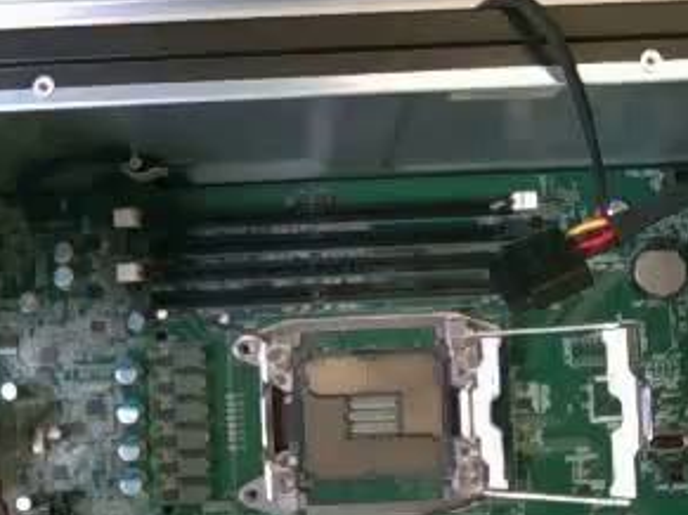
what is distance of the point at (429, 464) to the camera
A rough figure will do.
I'd estimate 14 inches.
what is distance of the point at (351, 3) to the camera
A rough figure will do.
I'd estimate 15 inches.
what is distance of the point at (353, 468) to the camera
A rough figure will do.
I'd estimate 14 inches.
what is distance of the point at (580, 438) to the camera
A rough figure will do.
I'd estimate 14 inches.
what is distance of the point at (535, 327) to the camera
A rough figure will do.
I'd estimate 14 inches.
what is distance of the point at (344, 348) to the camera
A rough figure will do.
I'd estimate 14 inches.
